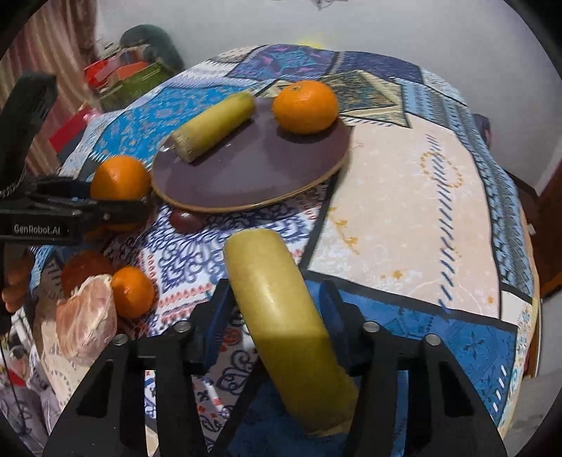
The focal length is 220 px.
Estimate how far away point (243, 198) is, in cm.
15.2
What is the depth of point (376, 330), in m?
0.071
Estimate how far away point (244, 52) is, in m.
0.398
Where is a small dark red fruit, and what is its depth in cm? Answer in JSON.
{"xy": [186, 221], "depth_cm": 15.1}
